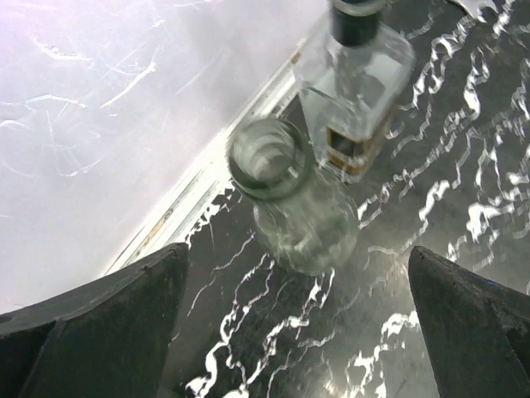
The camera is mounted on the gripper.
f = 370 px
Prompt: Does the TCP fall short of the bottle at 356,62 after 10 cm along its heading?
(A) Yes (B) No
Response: A

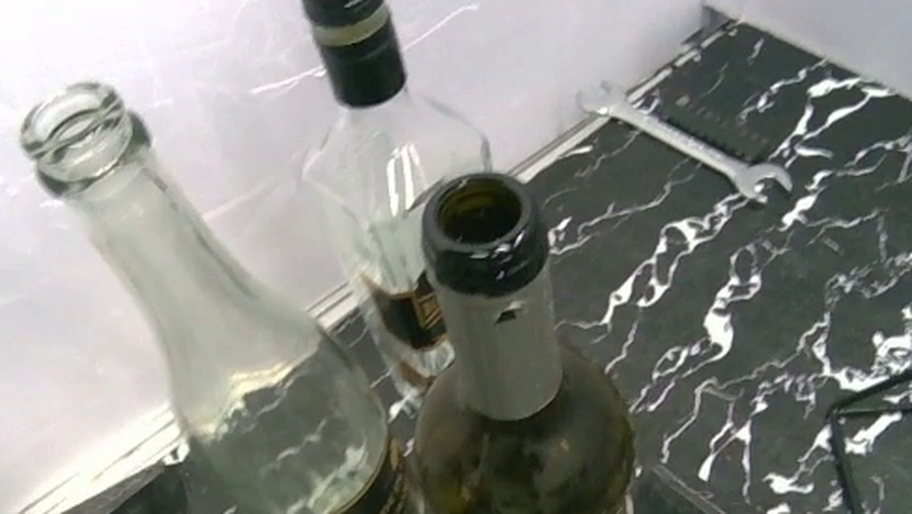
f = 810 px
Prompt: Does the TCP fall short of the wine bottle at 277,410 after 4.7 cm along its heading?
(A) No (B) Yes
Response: B

